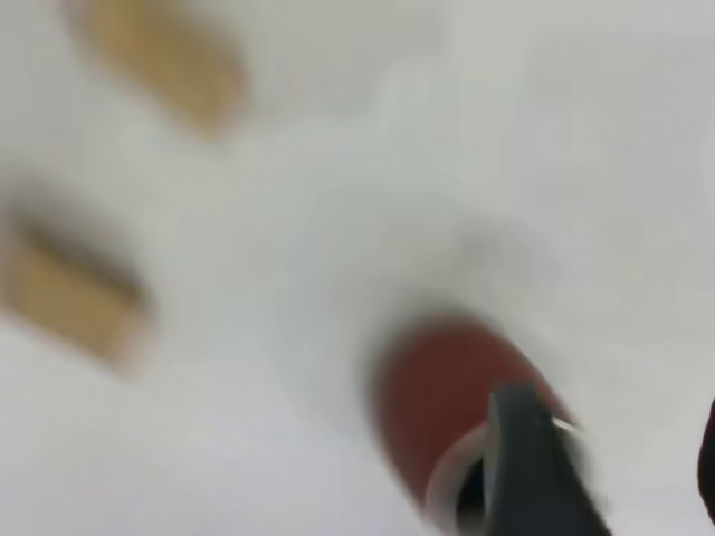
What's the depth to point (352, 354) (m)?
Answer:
Its depth is about 0.378 metres.
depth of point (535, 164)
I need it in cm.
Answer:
It's 35.8 centimetres away.
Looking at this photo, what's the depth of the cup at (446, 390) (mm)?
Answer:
About 329 millimetres from the camera.
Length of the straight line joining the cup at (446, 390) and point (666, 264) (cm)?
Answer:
My estimate is 17.2 centimetres.
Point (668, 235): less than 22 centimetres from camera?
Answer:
no
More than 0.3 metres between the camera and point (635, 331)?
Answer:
yes
